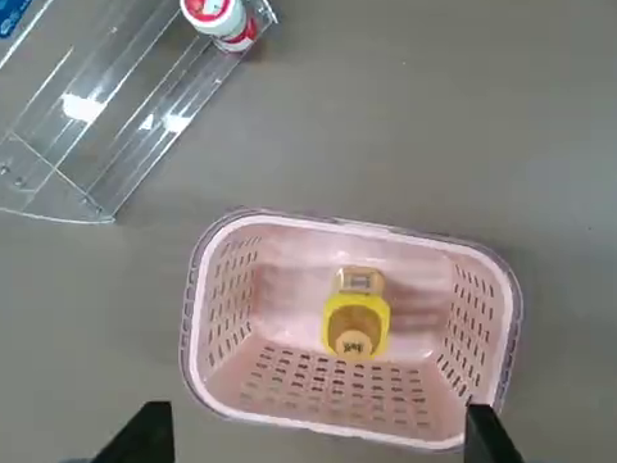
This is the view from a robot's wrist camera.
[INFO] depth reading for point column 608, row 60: 55.8 cm
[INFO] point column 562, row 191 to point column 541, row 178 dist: 3.0 cm
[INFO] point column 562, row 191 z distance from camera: 57.7 cm
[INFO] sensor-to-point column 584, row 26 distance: 55.8 cm
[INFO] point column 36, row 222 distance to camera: 64.8 cm
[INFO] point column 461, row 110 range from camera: 58.1 cm
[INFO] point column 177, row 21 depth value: 59.9 cm
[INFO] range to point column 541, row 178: 57.9 cm
